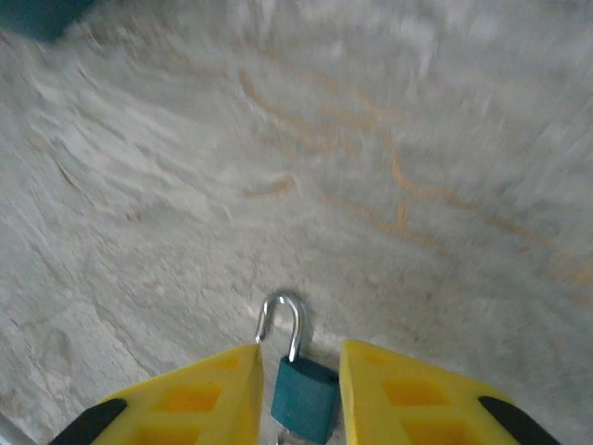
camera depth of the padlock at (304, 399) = 0.130 m.
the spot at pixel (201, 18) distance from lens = 0.155 m.
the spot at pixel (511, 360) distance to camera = 0.107 m.
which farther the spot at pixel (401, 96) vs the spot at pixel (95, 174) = The spot at pixel (95, 174).
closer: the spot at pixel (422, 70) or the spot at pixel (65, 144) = The spot at pixel (422, 70).
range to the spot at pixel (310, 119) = 0.134 m.
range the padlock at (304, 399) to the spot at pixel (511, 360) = 0.070 m.
